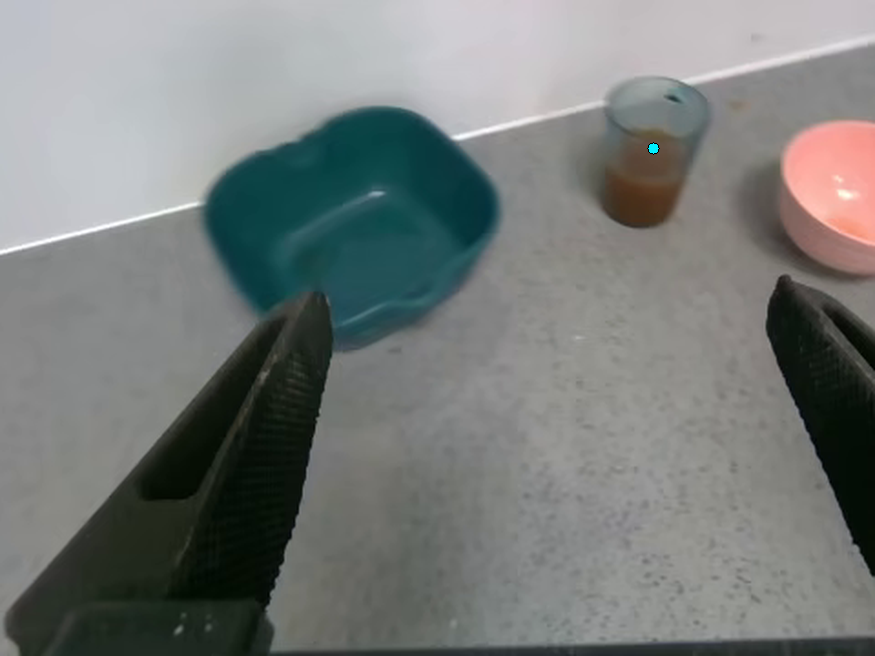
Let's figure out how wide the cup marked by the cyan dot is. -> 2.9 in
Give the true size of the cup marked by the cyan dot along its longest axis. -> 4.9 in
